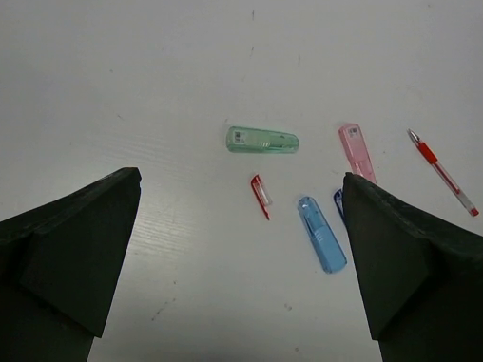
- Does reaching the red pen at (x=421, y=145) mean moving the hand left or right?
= right
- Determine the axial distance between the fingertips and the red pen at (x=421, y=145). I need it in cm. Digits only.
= 21.9
